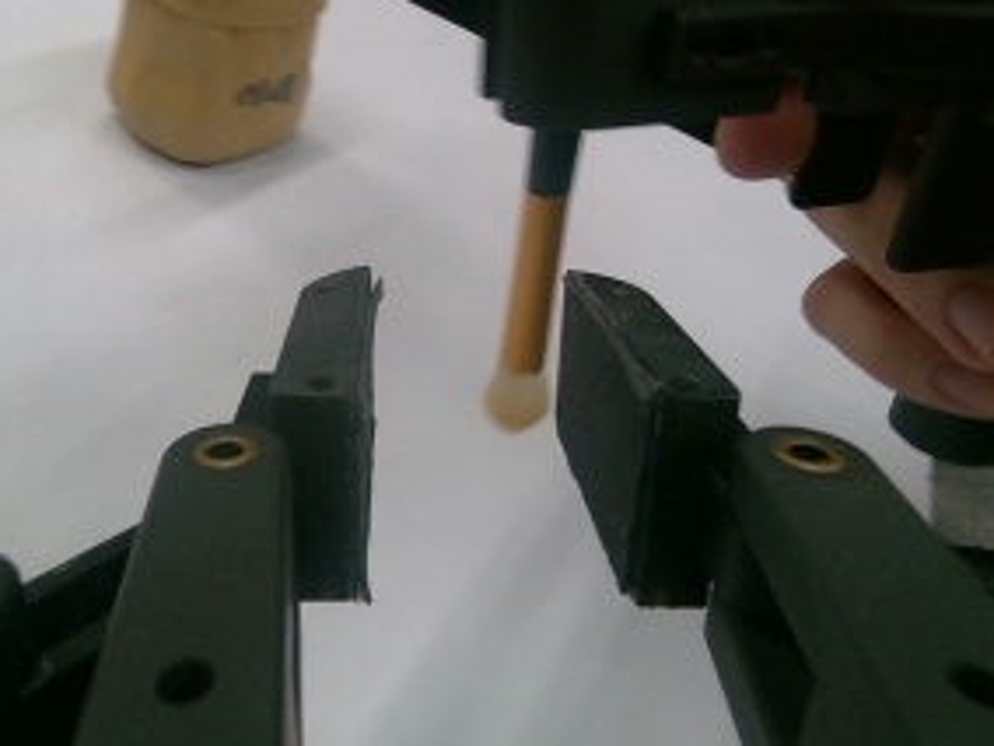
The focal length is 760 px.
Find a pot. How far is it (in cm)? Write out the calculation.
Pixel: (218, 36)
Endpoints: (124, 26), (310, 59)
Span in the image = √((310 - 124)² + (59 - 26)²) = 189 px
True span ≈ 7.3 cm
Depth = focal length × true span / span in the image = 760 × 7.3 / 189 = 29.4 cm
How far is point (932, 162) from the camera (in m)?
0.116
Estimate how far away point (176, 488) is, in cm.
6.7
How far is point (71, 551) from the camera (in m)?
0.182
